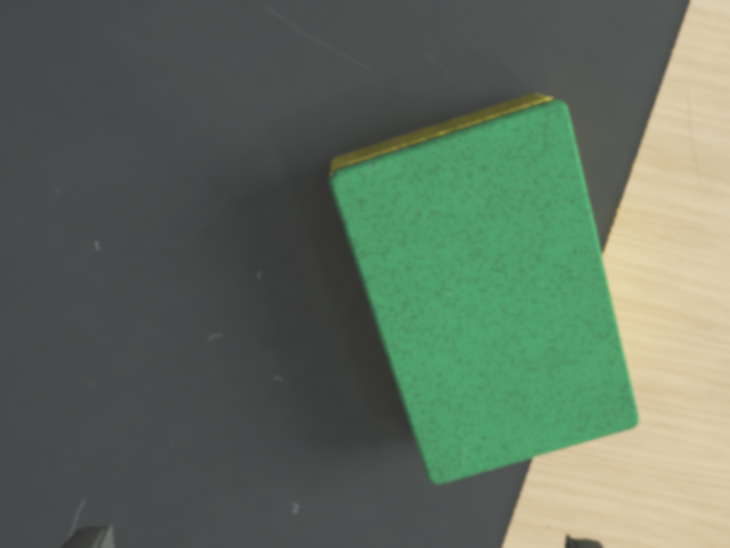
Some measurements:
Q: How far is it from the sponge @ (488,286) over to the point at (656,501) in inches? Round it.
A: Roughly 4 inches in a straight line.
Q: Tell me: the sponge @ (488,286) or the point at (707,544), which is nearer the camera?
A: The sponge @ (488,286), it seems.
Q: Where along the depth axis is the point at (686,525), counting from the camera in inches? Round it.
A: Close to 10 inches.
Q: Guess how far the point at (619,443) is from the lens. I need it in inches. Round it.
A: Looks like 10 inches.
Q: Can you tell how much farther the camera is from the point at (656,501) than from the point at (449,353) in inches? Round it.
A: Something like 2 inches.
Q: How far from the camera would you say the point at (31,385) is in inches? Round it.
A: 9 inches or so.
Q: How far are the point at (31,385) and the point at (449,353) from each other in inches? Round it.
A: ~5 inches
